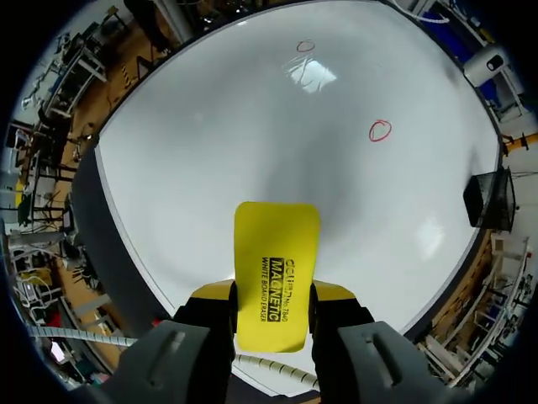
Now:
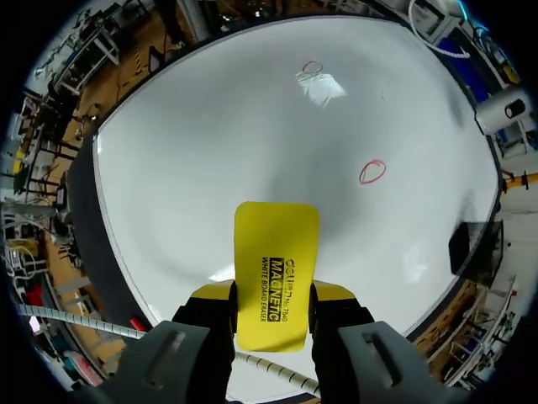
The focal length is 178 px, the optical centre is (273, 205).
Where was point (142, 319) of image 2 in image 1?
hidden
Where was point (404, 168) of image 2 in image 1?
[409, 125]
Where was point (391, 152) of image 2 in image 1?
[393, 111]
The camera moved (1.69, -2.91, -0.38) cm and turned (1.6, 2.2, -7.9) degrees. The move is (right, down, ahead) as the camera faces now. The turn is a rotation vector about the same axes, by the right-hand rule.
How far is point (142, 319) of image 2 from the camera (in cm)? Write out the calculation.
Match in image 1: hidden, so can't triangulate
Depth: about 17.6 cm
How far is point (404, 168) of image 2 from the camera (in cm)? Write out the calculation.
Match in image 1: (409, 125)
Lens distortion: too large to triangulate
Depth: about 18.1 cm
